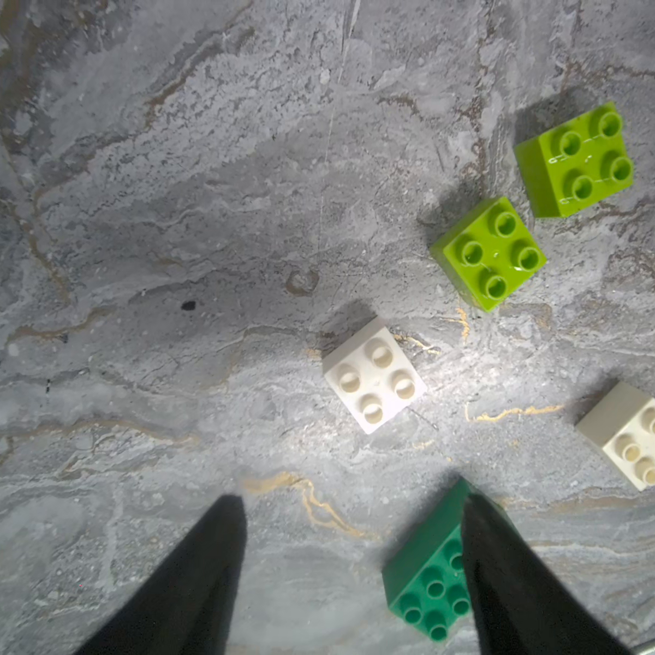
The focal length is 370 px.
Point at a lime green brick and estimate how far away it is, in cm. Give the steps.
Position in the image: (574, 165)
Edge pixels: (559, 126), (595, 203)
Span in pixels = √((595 - 559)² + (203 - 126)²) = 85 px
True span ≈ 3.1 cm
Distance = focal length · true span / span in pixels = 370 · 3.1 / 85 = 13.5 cm
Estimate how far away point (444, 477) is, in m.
0.18
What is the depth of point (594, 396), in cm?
18.3
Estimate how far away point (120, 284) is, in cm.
15.5
